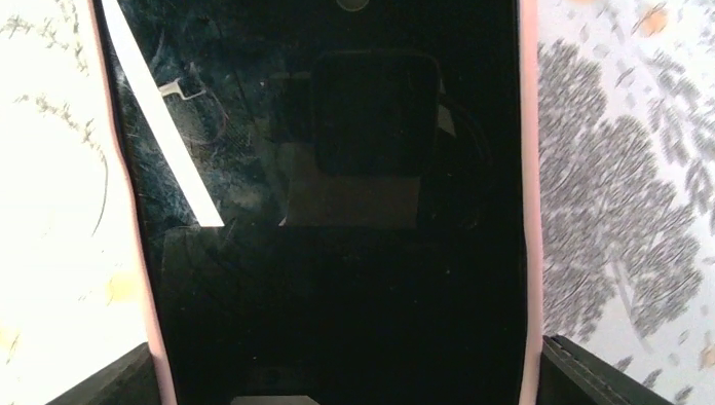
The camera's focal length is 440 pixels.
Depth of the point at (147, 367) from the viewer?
8.3 centimeters

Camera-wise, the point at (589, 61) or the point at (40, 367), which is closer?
the point at (40, 367)

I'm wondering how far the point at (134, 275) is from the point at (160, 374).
9.9 centimeters

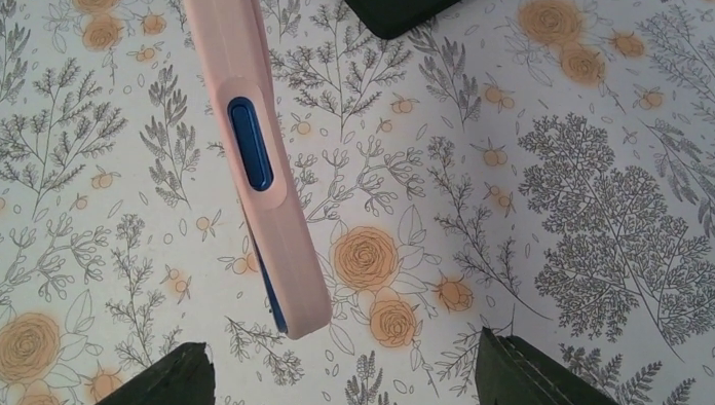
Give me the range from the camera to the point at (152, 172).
28.4 centimeters

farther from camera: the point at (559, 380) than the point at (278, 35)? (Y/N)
N

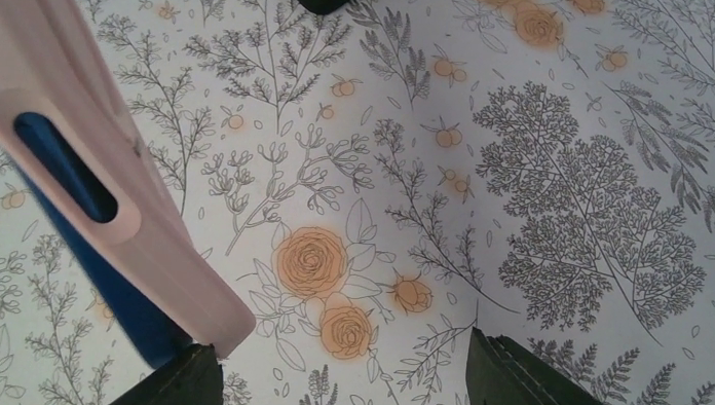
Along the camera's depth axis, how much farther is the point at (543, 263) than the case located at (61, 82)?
16.9 centimeters

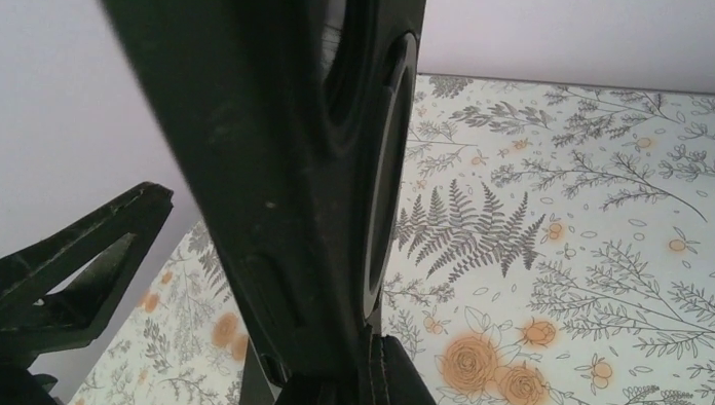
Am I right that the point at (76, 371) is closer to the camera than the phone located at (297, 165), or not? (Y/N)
N

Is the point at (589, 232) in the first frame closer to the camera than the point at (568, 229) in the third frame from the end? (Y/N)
Y

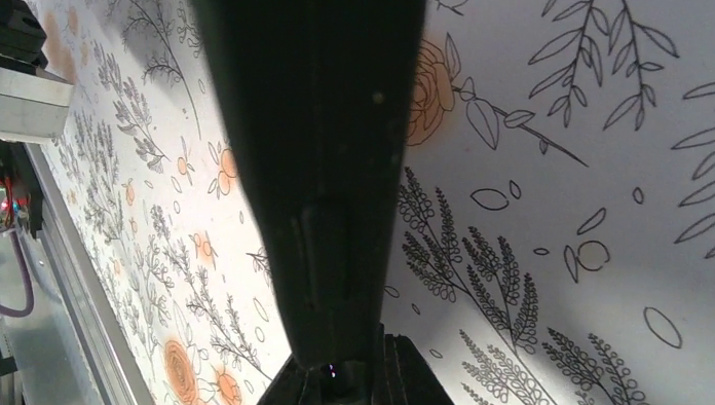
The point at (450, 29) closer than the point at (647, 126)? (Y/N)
N

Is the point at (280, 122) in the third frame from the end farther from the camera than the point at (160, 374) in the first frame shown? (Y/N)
Y

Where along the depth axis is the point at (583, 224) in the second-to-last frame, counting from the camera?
33.9 centimeters

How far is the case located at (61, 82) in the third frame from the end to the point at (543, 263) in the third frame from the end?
23.0 centimeters

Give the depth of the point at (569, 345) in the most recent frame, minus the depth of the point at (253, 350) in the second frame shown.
-15.5 centimeters

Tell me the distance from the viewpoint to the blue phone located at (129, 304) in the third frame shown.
8.6 centimeters

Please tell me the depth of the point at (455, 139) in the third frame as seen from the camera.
25.9 centimeters

